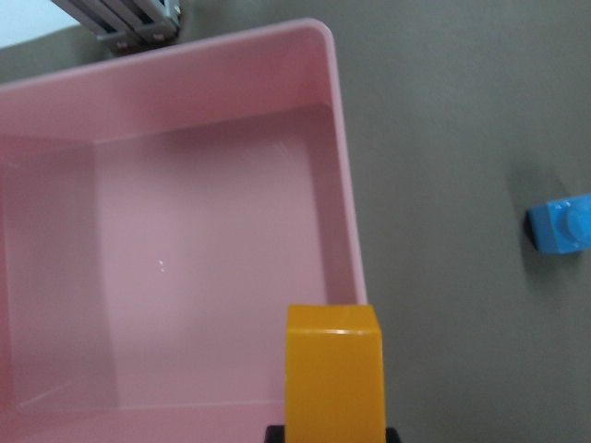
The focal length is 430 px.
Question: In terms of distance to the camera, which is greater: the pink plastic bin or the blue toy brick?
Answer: the pink plastic bin

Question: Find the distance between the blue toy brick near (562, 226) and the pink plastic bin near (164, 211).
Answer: 284 millimetres

